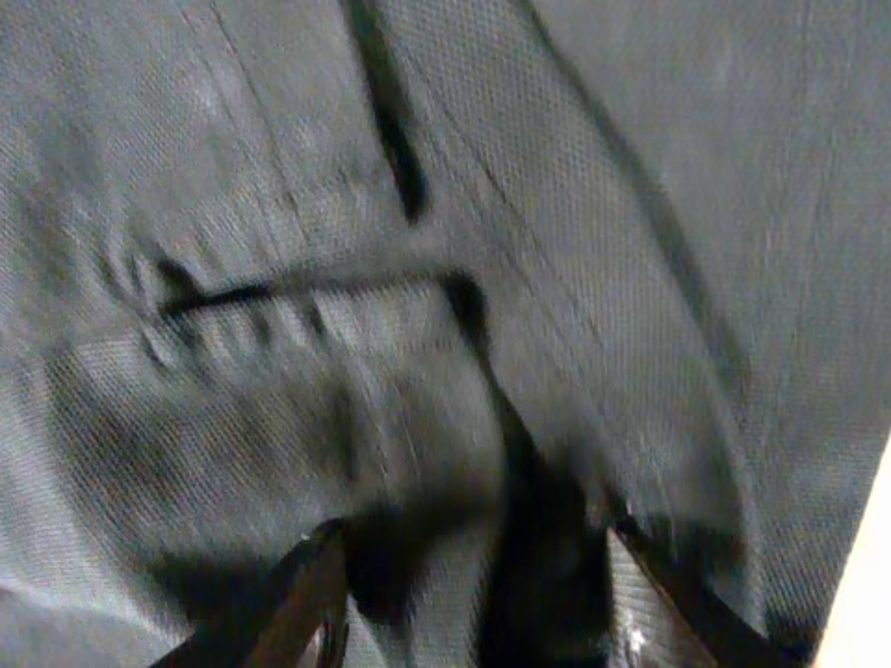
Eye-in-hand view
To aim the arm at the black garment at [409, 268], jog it 0.5 in to the left and 1.7 in up.
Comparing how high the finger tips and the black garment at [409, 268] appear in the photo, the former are lower.
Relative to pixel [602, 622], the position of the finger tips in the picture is higher.
